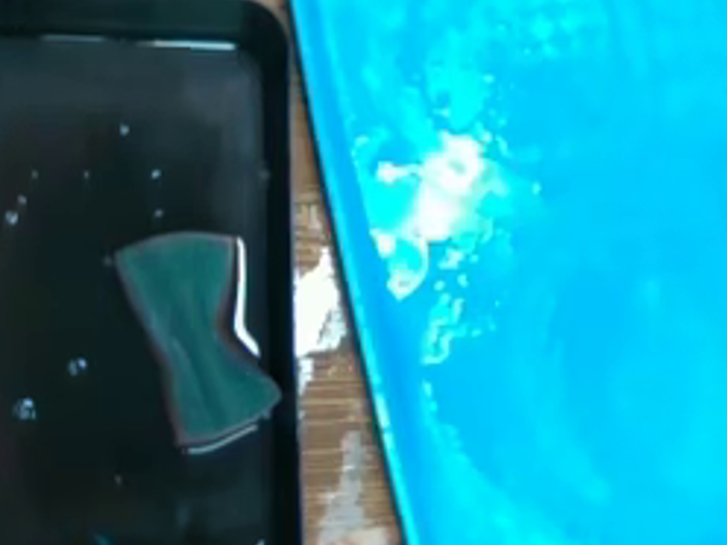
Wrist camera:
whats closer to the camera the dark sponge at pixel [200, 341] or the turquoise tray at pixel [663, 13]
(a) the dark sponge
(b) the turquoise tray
(a)
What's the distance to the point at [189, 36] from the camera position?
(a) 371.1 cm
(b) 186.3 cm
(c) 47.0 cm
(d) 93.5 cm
(c)
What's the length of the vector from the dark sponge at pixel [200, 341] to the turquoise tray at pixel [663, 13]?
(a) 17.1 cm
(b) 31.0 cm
(b)
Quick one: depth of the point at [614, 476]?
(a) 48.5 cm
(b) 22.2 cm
(a)
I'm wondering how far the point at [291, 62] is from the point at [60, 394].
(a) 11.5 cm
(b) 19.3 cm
(b)
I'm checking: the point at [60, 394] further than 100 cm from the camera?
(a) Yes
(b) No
(b)
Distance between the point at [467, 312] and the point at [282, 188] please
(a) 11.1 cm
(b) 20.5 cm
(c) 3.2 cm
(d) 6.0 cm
(a)
